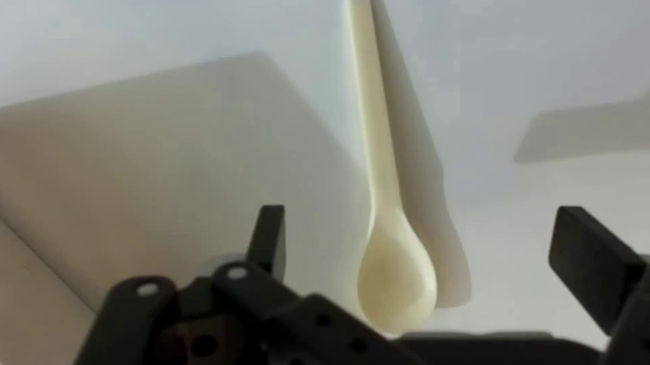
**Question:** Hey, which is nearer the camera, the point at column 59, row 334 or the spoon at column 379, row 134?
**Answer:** the point at column 59, row 334

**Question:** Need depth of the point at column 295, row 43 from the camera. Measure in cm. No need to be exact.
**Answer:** 21 centimeters

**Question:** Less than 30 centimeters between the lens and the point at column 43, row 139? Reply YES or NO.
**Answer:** YES

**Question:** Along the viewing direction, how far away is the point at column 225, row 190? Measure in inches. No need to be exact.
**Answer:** 8 inches

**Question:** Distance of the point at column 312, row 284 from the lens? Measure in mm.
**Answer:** 220 millimeters

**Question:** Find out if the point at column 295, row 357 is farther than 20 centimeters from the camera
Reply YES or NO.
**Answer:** NO

